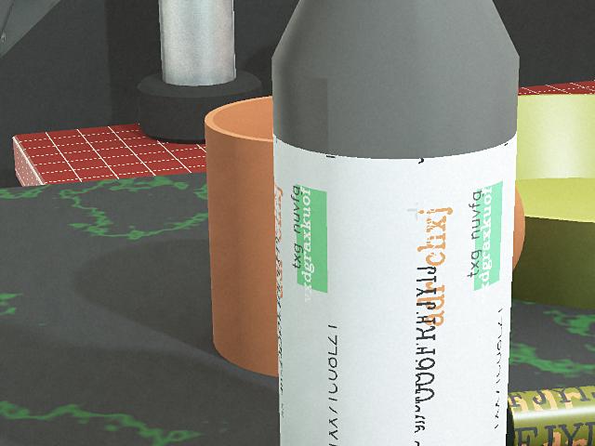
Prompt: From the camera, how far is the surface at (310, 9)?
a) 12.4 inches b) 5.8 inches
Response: a) 12.4 inches

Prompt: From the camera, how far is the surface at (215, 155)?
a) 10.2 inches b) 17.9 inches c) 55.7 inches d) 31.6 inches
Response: b) 17.9 inches

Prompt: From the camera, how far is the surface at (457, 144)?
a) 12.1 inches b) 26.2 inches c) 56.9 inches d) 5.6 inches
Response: a) 12.1 inches

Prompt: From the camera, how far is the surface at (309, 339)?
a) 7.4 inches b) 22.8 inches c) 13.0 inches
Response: c) 13.0 inches

